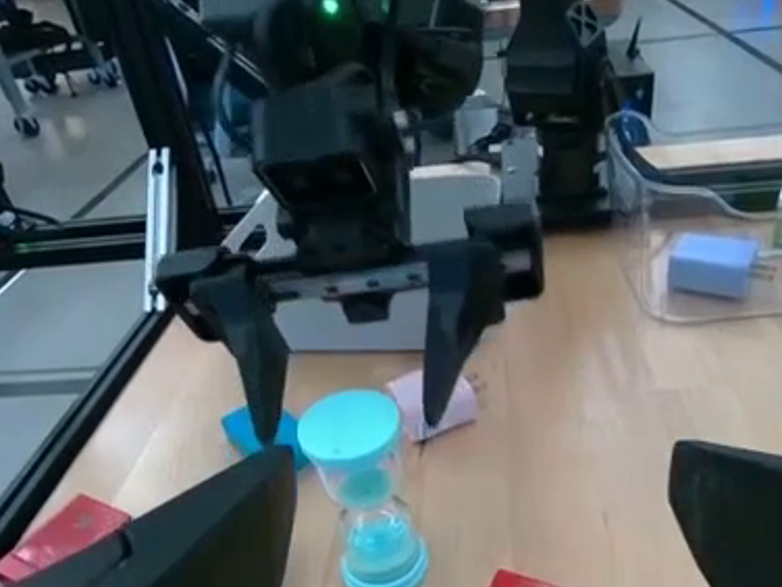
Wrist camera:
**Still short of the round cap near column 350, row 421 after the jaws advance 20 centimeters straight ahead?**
no

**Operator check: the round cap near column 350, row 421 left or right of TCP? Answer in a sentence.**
Compared with the jaws, the round cap near column 350, row 421 is off to the left.

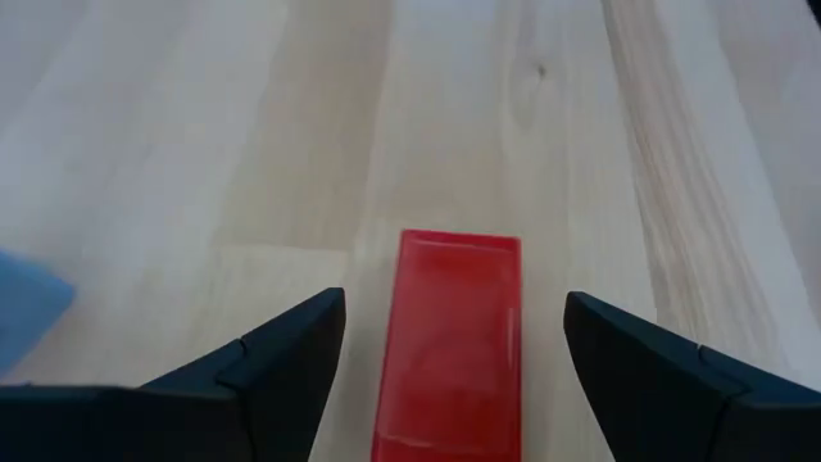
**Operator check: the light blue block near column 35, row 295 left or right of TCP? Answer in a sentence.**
Compared with the jaws, the light blue block near column 35, row 295 is off to the left.

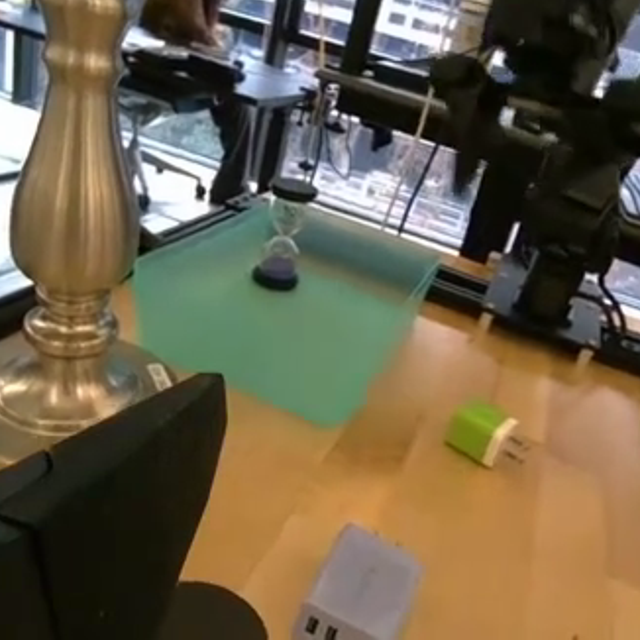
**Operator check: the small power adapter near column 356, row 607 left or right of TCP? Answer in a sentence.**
Compared with the jaws, the small power adapter near column 356, row 607 is off to the left.

